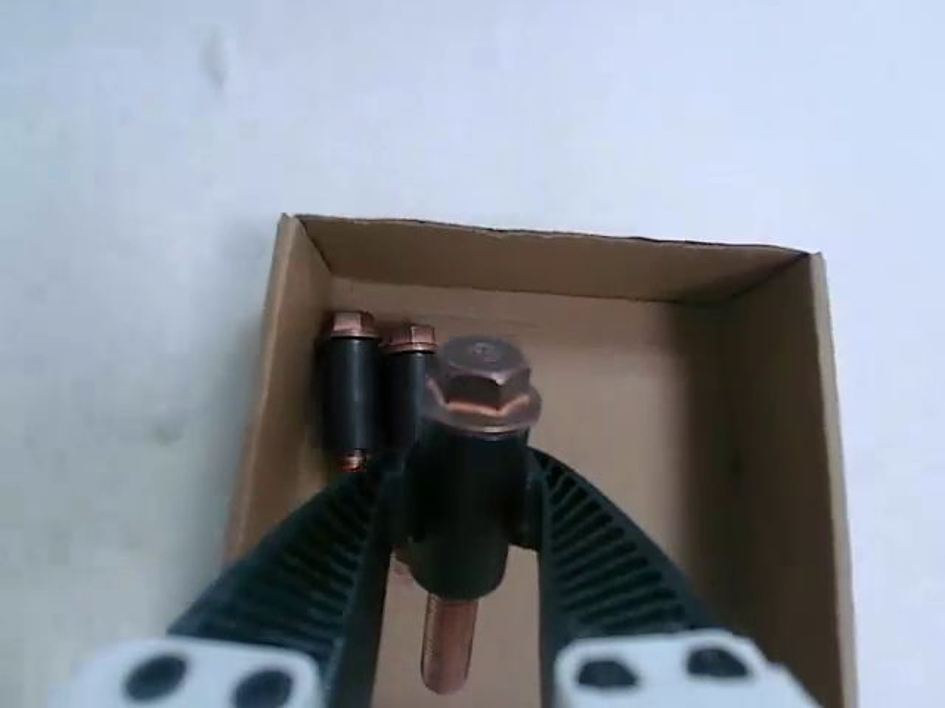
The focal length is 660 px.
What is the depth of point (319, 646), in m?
0.080
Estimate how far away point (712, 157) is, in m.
0.251
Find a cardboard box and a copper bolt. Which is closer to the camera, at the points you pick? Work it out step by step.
Cardboard box: pixel (681, 357), depth ~ 22.9 cm
Copper bolt: pixel (451, 618), depth ~ 13.7 cm
Depths: 13.7 < 22.9
Closer to the camera: copper bolt
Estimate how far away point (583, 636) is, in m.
0.082
